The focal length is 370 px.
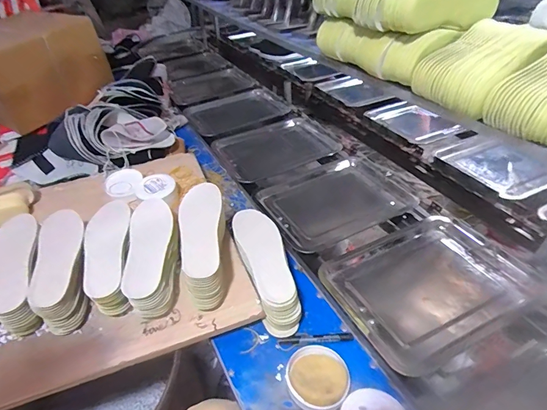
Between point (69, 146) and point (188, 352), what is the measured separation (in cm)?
78.6

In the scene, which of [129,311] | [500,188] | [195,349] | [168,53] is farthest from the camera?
[168,53]

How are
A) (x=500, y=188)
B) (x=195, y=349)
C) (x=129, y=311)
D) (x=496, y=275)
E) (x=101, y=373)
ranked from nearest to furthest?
(x=101, y=373), (x=129, y=311), (x=496, y=275), (x=500, y=188), (x=195, y=349)

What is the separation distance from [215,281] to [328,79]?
4.231 ft

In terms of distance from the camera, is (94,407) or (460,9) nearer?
(460,9)

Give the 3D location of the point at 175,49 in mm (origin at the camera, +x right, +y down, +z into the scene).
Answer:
(-579, -915, 2141)

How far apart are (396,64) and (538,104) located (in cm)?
23.4

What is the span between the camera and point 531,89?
1.614 ft

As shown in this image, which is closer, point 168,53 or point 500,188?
point 500,188

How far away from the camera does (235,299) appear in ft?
2.413

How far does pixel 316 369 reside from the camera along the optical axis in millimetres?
629

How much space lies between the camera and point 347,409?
603mm

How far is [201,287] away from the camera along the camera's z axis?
652 millimetres

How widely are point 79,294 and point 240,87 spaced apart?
1128mm

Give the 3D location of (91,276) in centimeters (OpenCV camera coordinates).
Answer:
(-33.9, 13.2, 66.4)

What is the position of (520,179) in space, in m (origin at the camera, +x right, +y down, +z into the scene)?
(0.648, -0.067, 1.034)

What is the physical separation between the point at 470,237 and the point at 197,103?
3.513ft

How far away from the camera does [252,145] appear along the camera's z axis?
125.0cm

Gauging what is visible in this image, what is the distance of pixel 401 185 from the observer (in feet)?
3.261

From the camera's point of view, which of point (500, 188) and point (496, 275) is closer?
point (496, 275)

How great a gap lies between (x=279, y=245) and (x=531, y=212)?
2.022ft

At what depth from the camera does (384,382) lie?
648 millimetres

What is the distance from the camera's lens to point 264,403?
0.627 metres
